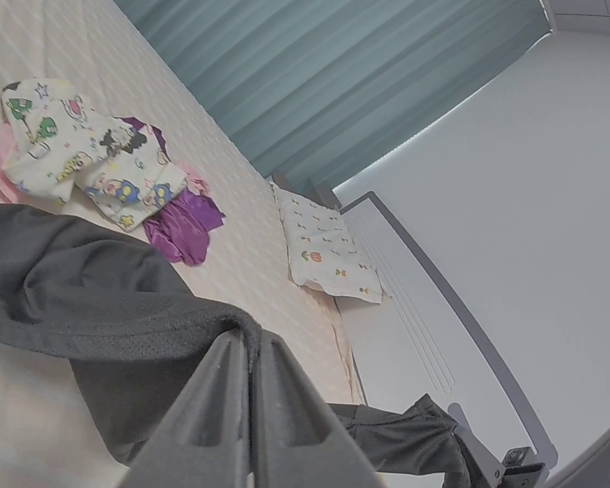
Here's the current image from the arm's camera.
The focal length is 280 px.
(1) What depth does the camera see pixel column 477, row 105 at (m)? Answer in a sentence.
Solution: Its depth is about 1.61 m.
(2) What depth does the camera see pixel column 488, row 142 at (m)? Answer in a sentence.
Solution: Its depth is about 1.36 m.
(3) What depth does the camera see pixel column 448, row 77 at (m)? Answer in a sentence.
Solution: Its depth is about 1.63 m.
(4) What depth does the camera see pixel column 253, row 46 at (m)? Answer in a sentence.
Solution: Its depth is about 1.31 m.
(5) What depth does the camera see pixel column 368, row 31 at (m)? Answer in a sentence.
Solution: Its depth is about 1.37 m.
